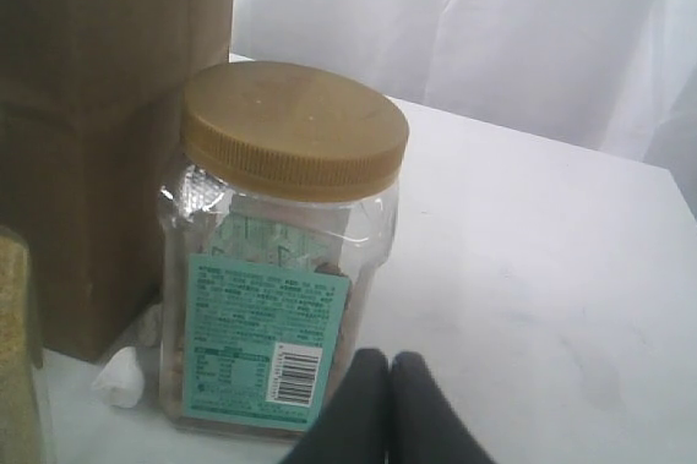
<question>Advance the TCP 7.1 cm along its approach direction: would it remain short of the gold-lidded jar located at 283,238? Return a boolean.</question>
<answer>true</answer>
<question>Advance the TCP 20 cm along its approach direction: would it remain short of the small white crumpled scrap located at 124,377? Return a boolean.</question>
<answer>false</answer>
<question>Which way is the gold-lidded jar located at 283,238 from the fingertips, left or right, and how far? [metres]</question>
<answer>left: 0.040 m</answer>
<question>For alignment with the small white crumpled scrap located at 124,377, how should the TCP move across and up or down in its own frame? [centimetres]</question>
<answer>left: 12.5 cm, down: 9.5 cm</answer>
